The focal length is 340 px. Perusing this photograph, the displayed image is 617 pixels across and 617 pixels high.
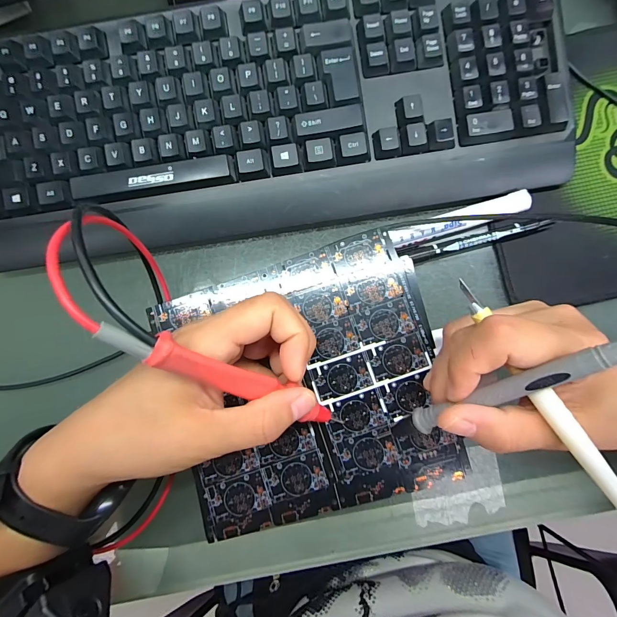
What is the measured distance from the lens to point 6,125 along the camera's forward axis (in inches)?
9.44

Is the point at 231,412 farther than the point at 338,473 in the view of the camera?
No

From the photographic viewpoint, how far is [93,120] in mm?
240

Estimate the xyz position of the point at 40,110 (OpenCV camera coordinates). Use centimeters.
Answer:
(-18.8, -13.9, 24.1)

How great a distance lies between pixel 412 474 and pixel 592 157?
0.905 ft

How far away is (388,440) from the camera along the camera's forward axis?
0.701ft

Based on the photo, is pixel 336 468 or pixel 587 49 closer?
pixel 336 468

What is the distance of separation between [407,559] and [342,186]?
352mm

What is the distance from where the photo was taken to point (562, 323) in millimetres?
159

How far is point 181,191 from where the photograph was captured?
0.245 meters

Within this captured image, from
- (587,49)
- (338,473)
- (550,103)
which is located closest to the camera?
(338,473)

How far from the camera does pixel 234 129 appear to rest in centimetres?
24.1

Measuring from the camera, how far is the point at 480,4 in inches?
9.26

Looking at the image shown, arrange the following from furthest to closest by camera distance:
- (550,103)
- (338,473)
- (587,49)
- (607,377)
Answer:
(587,49) → (550,103) → (338,473) → (607,377)

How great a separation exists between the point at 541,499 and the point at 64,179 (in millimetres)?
414

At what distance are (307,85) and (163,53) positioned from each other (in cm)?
10.2

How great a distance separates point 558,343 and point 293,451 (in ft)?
0.503

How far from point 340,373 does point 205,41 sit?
0.244 m

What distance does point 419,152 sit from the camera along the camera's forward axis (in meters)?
0.243

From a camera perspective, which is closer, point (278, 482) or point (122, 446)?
point (122, 446)

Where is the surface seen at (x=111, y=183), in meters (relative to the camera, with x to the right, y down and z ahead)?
(-0.139, -0.088, 0.242)

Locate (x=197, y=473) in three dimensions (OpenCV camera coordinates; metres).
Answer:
(-0.069, 0.103, 0.214)

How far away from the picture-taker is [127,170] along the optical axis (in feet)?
0.791
